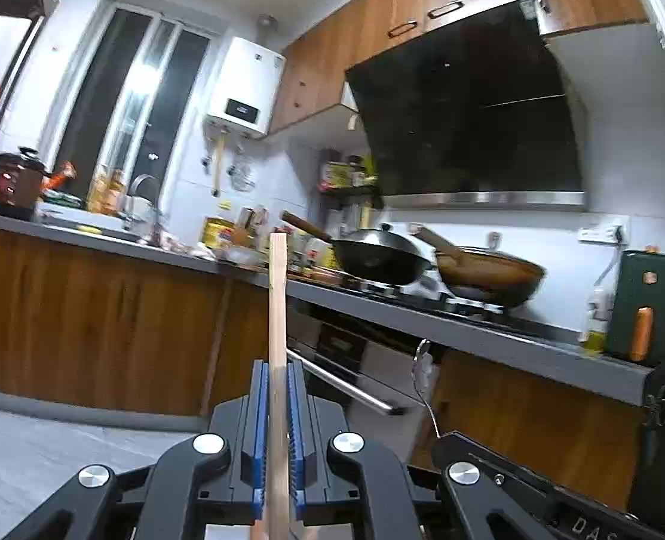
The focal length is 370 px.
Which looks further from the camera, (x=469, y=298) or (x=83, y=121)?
(x=83, y=121)

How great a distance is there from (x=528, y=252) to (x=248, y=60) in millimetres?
1736

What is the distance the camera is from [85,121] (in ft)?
5.219

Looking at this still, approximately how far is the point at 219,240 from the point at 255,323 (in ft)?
2.425

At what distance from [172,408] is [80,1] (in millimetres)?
2177

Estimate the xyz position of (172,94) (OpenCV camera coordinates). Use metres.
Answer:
(-0.919, -1.074, 1.880)

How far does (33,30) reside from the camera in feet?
1.391

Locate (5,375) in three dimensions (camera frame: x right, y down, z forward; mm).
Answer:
(-1235, 405, 951)

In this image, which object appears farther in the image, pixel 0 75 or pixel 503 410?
pixel 0 75

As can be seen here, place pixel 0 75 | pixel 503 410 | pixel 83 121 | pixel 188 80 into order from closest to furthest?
pixel 503 410, pixel 0 75, pixel 83 121, pixel 188 80

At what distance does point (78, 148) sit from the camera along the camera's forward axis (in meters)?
1.587

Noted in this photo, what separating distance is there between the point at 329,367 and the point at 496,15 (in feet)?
3.671

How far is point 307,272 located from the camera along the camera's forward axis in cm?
174.2

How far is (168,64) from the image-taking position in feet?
6.001

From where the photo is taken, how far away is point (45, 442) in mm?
928

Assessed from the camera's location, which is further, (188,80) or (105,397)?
(188,80)

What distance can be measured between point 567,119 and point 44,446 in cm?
200.7

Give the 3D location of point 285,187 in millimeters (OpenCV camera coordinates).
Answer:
(-244, -446, 1946)

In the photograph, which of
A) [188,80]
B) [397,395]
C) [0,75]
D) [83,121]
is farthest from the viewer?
[188,80]

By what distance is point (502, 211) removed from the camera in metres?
1.192

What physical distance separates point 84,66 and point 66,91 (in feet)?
0.673

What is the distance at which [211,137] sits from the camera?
190.2 centimetres

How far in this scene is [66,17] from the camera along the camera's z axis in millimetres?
1196
